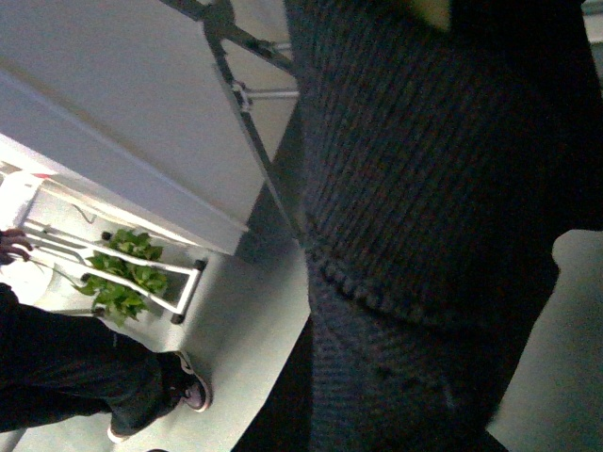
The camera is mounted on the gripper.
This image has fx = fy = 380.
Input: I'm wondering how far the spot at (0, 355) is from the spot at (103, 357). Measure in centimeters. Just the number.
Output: 22.1
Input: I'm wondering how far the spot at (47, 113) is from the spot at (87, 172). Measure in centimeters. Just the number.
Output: 16.1
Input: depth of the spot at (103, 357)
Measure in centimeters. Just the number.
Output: 97.9
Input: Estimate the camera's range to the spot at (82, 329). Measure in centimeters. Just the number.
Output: 96.1
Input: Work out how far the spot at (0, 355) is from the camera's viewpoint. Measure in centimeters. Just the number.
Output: 81.9
